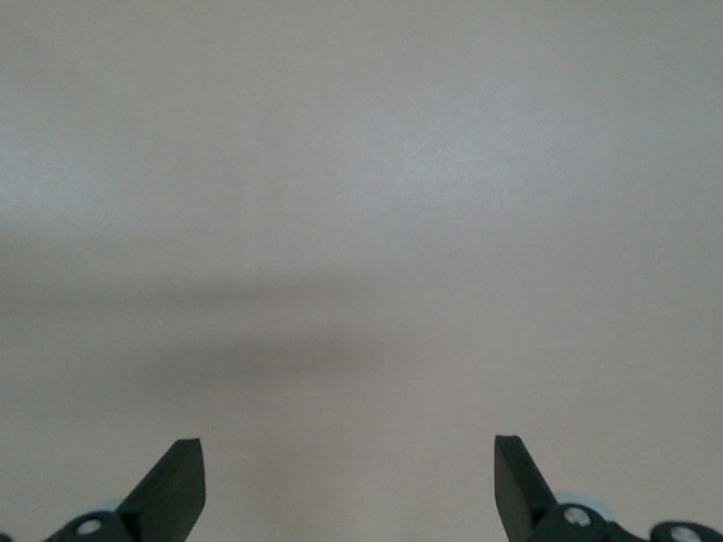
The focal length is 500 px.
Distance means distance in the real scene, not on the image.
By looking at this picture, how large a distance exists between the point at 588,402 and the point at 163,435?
56.0cm

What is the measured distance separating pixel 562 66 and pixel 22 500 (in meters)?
0.894

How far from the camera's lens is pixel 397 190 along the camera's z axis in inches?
23.97

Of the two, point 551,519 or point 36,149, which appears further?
point 36,149

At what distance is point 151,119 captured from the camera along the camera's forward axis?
0.607 meters

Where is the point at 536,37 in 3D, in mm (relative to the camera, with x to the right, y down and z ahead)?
(210, -281, 579)

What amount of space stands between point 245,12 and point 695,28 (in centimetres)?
54.1

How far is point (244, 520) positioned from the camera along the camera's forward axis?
0.671 meters

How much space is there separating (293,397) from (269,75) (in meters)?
0.403

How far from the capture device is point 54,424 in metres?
0.660

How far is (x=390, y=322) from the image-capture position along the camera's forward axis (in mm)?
631

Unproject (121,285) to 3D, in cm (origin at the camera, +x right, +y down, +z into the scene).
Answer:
(-30.2, 1.8, 63.4)

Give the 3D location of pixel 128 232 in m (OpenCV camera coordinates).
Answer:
(-0.291, -0.048, 0.626)

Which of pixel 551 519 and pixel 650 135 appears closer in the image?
pixel 551 519

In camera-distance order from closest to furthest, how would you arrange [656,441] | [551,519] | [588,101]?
[551,519] → [588,101] → [656,441]

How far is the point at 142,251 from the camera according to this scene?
0.628 m

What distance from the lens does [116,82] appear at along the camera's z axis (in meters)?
0.602

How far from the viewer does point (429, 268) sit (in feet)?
2.035

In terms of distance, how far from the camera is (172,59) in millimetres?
596

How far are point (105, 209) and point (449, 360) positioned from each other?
47.3cm

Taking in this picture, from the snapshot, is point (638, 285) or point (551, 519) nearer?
point (551, 519)

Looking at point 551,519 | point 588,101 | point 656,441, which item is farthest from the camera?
point 656,441

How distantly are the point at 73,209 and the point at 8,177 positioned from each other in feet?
0.285
